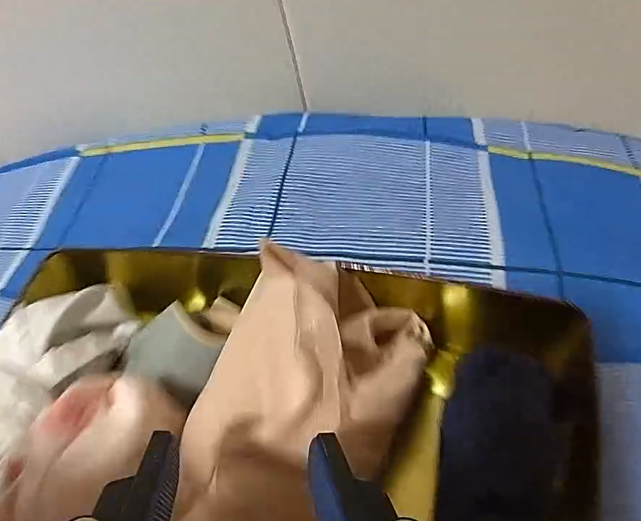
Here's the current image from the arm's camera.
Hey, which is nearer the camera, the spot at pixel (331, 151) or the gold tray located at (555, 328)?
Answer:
The gold tray located at (555, 328).
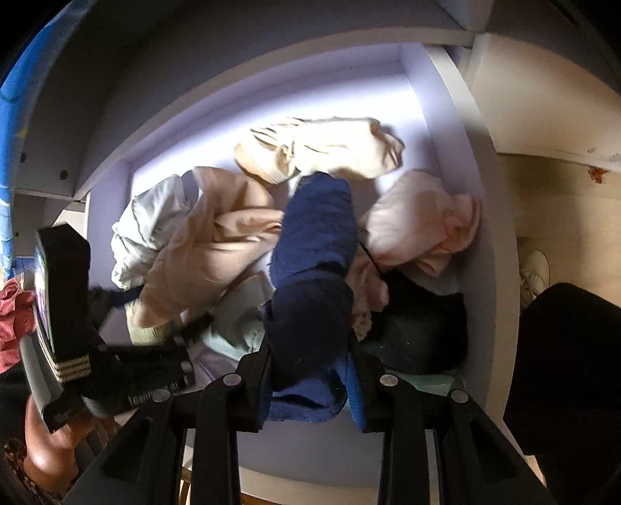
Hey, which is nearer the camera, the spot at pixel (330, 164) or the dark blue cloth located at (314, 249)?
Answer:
The dark blue cloth located at (314, 249).
